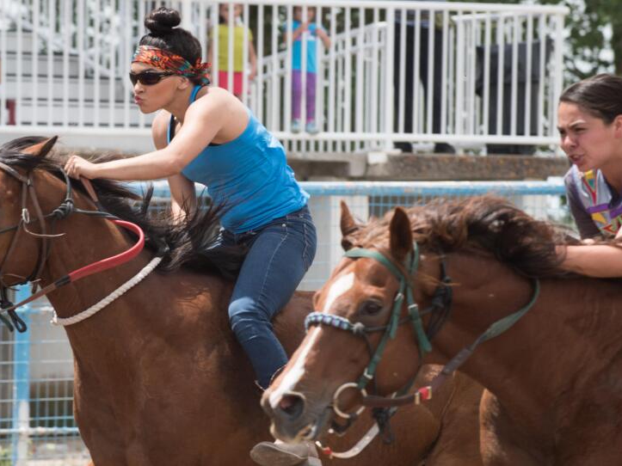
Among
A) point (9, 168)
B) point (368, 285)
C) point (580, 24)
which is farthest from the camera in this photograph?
point (580, 24)

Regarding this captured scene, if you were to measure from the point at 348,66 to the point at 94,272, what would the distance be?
13.0 meters

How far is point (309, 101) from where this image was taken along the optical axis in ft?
70.1

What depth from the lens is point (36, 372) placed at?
14596 mm

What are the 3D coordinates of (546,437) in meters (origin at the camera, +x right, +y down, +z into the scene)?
(0.80, 0.70, 7.71)

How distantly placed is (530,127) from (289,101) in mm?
2826

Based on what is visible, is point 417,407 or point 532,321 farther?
point 417,407

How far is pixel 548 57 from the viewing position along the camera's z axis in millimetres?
22717

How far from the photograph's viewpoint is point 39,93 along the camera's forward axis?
71.1 ft

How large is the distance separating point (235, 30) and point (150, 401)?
12739 millimetres

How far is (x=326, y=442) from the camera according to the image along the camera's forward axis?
9385 millimetres

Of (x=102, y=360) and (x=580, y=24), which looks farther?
(x=580, y=24)

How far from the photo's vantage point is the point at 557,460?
25.2 feet

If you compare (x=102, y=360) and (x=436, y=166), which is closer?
(x=102, y=360)

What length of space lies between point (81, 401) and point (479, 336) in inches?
90.9

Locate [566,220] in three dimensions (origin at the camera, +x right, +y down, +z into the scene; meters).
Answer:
(1.94, -0.09, 17.19)

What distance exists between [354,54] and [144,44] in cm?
1559

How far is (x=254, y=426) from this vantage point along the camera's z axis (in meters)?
9.25

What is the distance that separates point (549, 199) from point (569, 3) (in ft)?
75.7

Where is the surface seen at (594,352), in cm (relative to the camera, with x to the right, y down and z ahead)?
(96, 41, 770)

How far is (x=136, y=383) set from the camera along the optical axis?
29.4ft

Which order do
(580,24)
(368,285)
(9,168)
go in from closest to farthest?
(368,285) → (9,168) → (580,24)

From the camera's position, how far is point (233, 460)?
916 cm
